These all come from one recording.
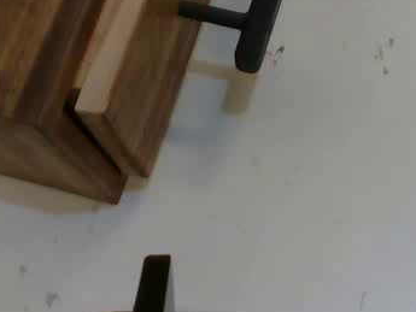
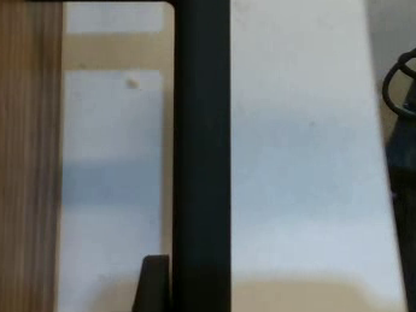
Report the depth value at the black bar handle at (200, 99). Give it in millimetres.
165

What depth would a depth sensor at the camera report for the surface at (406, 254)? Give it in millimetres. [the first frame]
429

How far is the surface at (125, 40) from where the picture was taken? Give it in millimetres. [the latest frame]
265

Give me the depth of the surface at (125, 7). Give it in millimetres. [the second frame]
267

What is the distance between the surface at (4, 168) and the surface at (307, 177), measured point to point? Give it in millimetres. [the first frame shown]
193

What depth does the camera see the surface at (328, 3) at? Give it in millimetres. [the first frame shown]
492

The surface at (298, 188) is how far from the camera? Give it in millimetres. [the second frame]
253

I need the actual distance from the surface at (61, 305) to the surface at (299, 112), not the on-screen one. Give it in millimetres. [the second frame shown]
106

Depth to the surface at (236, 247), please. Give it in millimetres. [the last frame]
250

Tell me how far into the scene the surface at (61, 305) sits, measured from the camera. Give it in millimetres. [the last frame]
249

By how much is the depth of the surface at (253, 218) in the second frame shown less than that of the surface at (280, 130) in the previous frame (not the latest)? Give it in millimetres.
216

